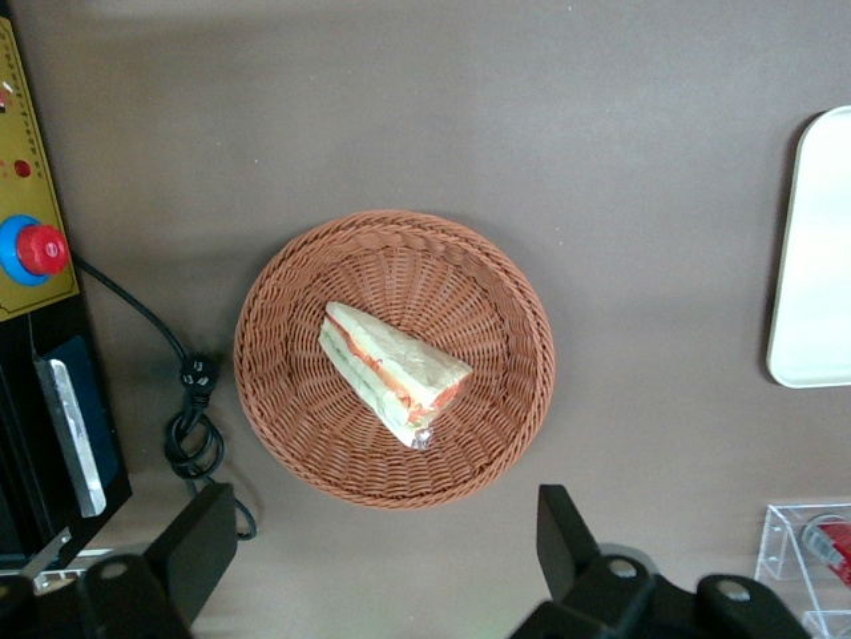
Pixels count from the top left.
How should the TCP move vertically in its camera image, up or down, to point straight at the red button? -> up
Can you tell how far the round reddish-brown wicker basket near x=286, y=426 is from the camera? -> 517 millimetres
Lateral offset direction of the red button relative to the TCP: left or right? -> left
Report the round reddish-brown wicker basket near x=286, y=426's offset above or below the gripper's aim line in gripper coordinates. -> 106 millimetres down
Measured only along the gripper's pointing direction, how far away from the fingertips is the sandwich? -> 265 millimetres
